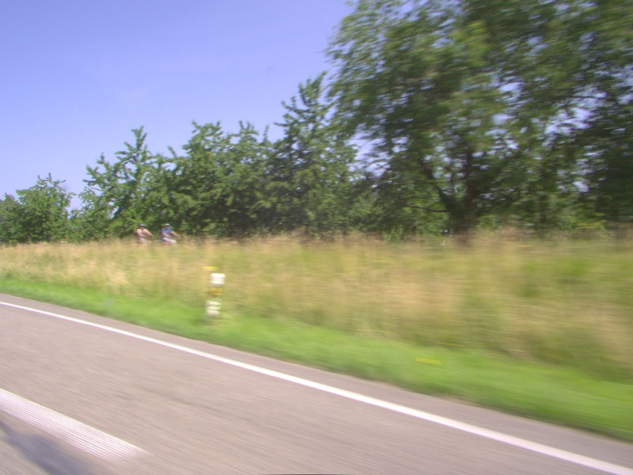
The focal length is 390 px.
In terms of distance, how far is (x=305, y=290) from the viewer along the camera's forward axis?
8.33m

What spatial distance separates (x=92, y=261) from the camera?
1558cm

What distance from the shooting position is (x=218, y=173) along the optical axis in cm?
2511

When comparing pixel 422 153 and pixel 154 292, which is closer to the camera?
pixel 422 153

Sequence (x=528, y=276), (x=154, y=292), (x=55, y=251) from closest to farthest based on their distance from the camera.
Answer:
1. (x=528, y=276)
2. (x=154, y=292)
3. (x=55, y=251)

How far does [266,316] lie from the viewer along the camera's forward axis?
7990 mm

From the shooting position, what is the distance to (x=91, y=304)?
9079 mm

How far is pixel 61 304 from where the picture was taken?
383 inches

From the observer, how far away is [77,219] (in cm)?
3993

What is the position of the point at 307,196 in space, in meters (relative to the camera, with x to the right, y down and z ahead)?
(-0.50, -2.16, 21.46)

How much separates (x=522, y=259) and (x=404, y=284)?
2110mm

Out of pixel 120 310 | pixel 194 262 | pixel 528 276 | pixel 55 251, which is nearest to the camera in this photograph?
pixel 528 276

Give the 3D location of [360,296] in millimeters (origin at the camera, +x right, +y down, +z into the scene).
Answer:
(781, 1019, 7002)

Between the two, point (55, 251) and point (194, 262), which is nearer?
point (194, 262)

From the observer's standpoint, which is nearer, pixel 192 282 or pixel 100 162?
pixel 192 282

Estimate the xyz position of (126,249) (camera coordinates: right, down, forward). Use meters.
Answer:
(-8.19, 0.50, 16.43)

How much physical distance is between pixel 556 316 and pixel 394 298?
8.32ft

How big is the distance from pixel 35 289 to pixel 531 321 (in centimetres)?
1371

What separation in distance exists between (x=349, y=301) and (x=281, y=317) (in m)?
1.39

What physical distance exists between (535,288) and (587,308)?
3.15ft

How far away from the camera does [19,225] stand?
3668 centimetres

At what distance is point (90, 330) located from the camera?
22.6 ft

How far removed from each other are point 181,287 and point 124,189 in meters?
20.2
